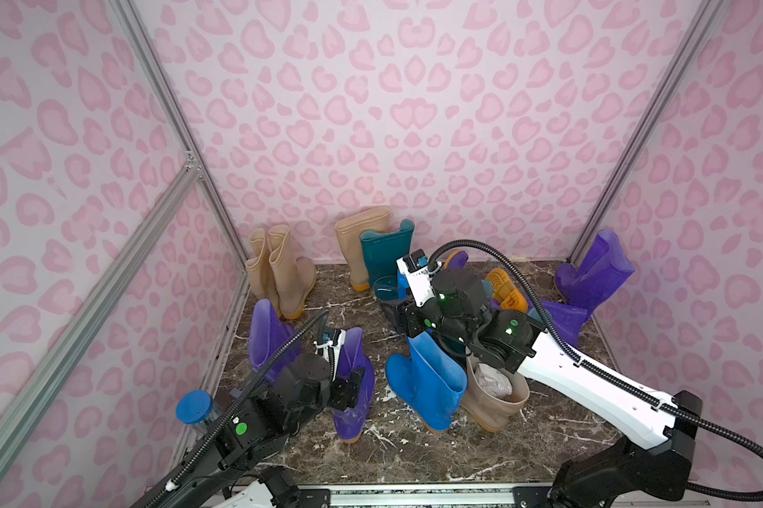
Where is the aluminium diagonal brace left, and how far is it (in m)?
(135, 246), 0.723 m
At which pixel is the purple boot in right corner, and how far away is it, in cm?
(583, 284), 100.3 cm
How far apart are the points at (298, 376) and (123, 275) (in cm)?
47.2
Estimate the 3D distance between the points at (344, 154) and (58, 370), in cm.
77.5
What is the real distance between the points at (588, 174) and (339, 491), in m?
1.094
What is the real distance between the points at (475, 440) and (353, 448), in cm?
30.0
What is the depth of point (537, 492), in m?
0.765
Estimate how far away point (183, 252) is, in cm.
93.5
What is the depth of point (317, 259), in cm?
126.2
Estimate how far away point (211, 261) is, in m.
1.071
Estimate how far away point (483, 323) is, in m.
0.512
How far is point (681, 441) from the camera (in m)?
0.395
